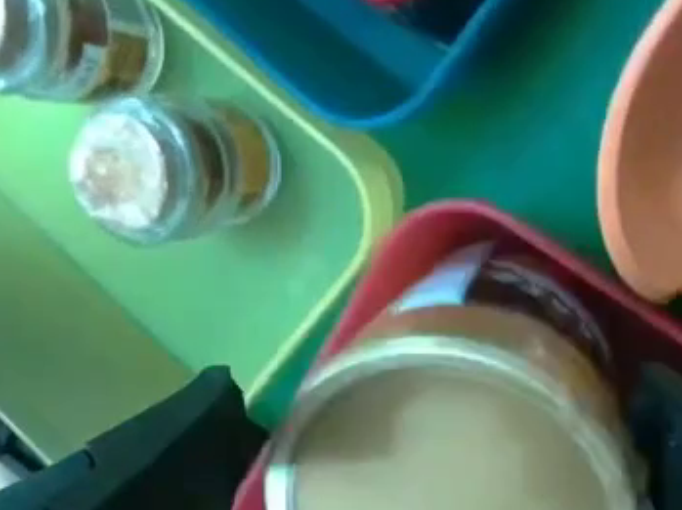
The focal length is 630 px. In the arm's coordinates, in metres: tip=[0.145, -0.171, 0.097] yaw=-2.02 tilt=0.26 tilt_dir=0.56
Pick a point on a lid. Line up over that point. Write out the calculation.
Lid: pixel (452, 507)
Spot straight below the gripper: (435, 399)
Gap right in the image ≈ 0.005 m
Gap up in the image ≈ -0.012 m
Image right, in the arm's axes = (cos(yaw), sin(yaw)) = (cos(-2.02), sin(-2.02)) = (-0.434, -0.901)
Image up, in the arm's axes = (-sin(yaw), cos(yaw)) = (0.901, -0.434)
Move = gap right × image right + gap up × image up = 0.005 × (-0.434, -0.901) + (-0.012) × (0.901, -0.434) = (-0.013, 0.001) m
New position = tip + move = (0.145, -0.171) + (-0.013, 0.001) = (0.132, -0.170) m
Length of the move = √((-0.013)² + 0.001²) = 0.013 m
Lined up before moving (within 0.02 m)? 0.013 < 0.02, so yes
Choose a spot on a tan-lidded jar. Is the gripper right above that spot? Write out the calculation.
Tan-lidded jar: pixel (172, 165)
Spot straight below the gripper: (435, 399)
Gap right in the image ≈ -0.077 m
Gap up in the image ≈ 0.040 m
Image right, in the arm's axes = (cos(yaw), sin(yaw)) = (cos(-2.02), sin(-2.02)) = (-0.434, -0.901)
Image up, in the arm's axes = (-sin(yaw), cos(yaw)) = (0.901, -0.434)
Move = gap right × image right + gap up × image up = -0.077 × (-0.434, -0.901) + 0.040 × (0.901, -0.434) = (0.069, 0.052) m
New position = tip + move = (0.145, -0.171) + (0.069, 0.052) = (0.214, -0.119) m
Length of the move = √(0.069² + 0.052²) = 0.086 m
Lined up (within 0.02 m)? 0.086 ≥ 0.02, so no
